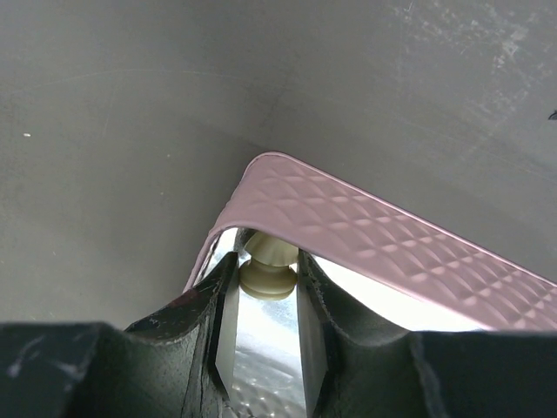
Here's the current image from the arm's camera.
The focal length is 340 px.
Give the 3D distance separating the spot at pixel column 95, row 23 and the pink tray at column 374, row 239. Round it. The estimated distance from the pink tray at column 374, row 239 to the spot at pixel column 95, row 23 is 12 centimetres.
